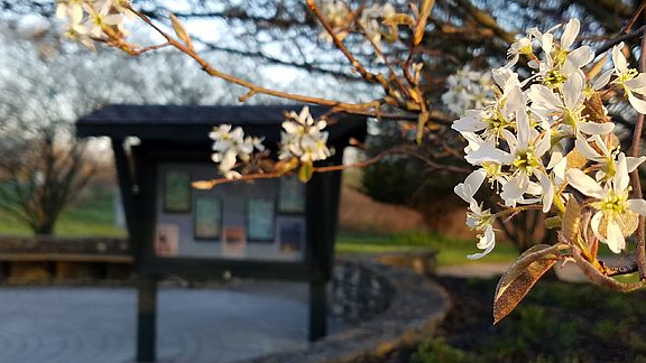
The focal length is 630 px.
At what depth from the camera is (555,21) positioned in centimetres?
331

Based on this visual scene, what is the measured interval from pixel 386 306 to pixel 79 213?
16.1 meters

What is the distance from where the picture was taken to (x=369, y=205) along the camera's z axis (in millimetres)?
18592

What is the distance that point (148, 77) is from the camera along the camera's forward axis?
13.8 metres

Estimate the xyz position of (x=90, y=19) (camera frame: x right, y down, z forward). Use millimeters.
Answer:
(-439, -306, 1196)

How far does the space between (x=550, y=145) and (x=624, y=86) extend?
0.17m

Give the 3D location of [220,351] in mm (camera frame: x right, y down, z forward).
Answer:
(-964, 1602, 5918)

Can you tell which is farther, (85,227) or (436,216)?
(85,227)

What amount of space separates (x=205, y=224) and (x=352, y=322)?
3.11 metres

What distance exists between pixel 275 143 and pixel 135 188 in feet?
4.08

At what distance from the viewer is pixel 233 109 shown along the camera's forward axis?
5.49 metres

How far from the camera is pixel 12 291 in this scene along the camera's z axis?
9.47 m

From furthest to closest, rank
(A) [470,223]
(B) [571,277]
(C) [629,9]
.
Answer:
1. (B) [571,277]
2. (C) [629,9]
3. (A) [470,223]

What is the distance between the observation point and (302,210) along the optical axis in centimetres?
527

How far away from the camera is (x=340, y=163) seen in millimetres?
5463

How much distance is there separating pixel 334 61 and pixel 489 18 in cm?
130

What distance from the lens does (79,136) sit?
4.67 meters

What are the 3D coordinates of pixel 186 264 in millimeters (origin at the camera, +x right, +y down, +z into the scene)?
(-1121, 689, 5187)

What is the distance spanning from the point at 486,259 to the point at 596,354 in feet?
33.7

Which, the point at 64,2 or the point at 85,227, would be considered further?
the point at 85,227

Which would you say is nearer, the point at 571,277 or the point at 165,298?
the point at 165,298

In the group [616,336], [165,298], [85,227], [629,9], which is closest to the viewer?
[629,9]

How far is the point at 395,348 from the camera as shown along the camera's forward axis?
3.95 metres
